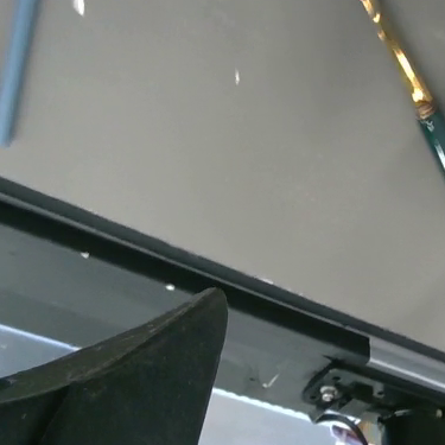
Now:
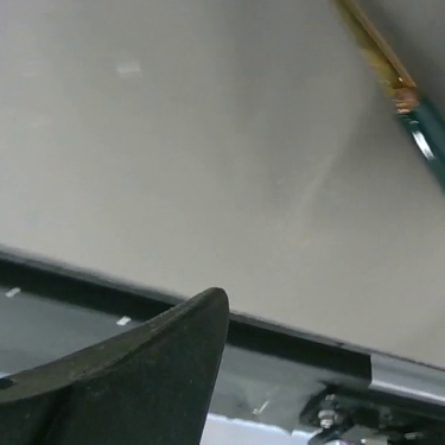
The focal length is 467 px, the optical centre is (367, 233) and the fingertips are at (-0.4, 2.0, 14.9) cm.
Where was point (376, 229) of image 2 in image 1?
[390, 210]
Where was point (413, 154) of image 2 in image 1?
[426, 151]
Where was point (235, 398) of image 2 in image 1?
[249, 370]
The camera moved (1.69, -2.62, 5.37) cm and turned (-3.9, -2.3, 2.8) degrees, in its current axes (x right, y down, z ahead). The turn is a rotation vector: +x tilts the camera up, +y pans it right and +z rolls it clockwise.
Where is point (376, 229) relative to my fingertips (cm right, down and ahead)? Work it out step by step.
Same point in image 1: (390, 210)
Lens distortion: small
Corrected for the turn = (390, 210) rotated by (3.9, 2.3, -2.8) degrees = (407, 176)
Disparity in y = 176 - 229 = -53 px
Pixels from centre = 176 - 233 = -57 px
Depth = (focal length * move down - pixels from centre * move ahead) / disparity = (467 * (-2.62) - (-57) * 5.37) / (-53) = (-1223.54 - (-306.09)) / (-53) = -917.45 / (-53) = 17.3 cm
Right of the camera = (x - centre x) * depth / focal length = (376 - 367) * 17.3 / 467 = 0.3 cm
Down from the camera = (y - centre y) * depth / focal length = (229 - 233) * 17.3 / 467 = -0.1 cm
Offset = (right, down, depth) - fingertips = (0.3, -0.1, 17.3) - (-0.4, 2.0, 14.9) = (0.7, -2.1, 2.4) cm
Is that point where the fingertips would close? no
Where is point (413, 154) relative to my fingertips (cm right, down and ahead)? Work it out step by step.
Same point in image 1: (426, 151)
Lens distortion: small
Corrected for the turn = (426, 151) rotated by (3.9, 2.3, -2.8) degrees = (441, 114)
Disparity in y = 114 - 154 = -40 px
Pixels from centre = 114 - 233 = -119 px
Depth = (focal length * move down - pixels from centre * move ahead) / disparity = (467 * (-2.62) - (-119) * 5.37) / (-40) = (-1223.54 - (-639.03)) / (-40) = -584.51 / (-40) = 14.6 cm
Right of the camera = (x - centre x) * depth / focal length = (413 - 367) * 14.6 / 467 = 1.4 cm
Down from the camera = (y - centre y) * depth / focal length = (154 - 233) * 14.6 / 467 = -2.5 cm
Offset = (right, down, depth) - fingertips = (1.4, -2.5, 14.6) - (-0.4, 2.0, 14.9) = (1.8, -4.5, -0.3) cm
Is that point where the fingertips would close? no
